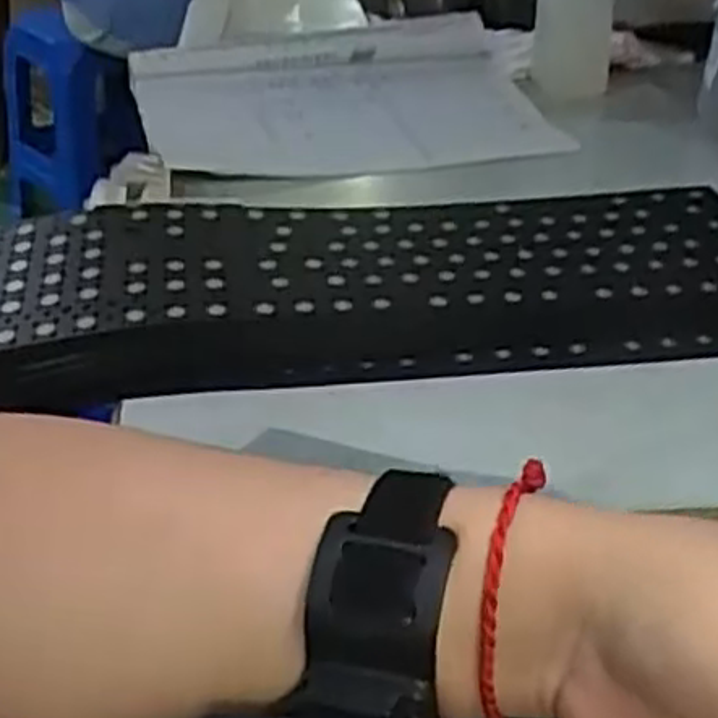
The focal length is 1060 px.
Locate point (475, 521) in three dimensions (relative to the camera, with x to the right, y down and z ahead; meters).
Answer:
(0.031, 0.043, 0.281)

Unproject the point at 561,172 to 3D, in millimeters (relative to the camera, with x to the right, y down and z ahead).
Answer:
(148, -136, 773)

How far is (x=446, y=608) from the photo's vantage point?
272 millimetres

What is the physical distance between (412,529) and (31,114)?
2.134 m

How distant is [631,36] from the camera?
3.211 ft

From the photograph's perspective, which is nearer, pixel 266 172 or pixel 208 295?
pixel 208 295

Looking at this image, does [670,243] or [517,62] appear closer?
[670,243]

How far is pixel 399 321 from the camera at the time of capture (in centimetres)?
52.1

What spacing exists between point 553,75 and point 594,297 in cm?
43.6

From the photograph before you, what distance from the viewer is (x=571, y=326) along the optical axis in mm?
529

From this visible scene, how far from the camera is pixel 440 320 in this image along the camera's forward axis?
1.735ft

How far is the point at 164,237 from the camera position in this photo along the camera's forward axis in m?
0.552

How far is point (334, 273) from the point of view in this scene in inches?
21.32

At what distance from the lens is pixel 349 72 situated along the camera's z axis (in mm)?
846

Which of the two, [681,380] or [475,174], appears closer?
[681,380]

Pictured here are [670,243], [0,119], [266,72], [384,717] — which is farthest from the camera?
[0,119]

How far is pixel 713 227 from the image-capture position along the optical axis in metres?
0.612

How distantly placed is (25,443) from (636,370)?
0.304 metres

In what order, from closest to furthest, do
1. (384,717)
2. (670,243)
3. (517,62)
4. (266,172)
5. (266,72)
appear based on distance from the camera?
(384,717)
(670,243)
(266,172)
(266,72)
(517,62)

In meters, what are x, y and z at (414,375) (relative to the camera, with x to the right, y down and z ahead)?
(0.026, 0.008, 0.501)

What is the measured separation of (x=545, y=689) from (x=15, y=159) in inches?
90.17

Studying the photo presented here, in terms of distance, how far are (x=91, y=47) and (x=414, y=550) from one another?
177.8 centimetres

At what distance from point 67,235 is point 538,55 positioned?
0.535 m
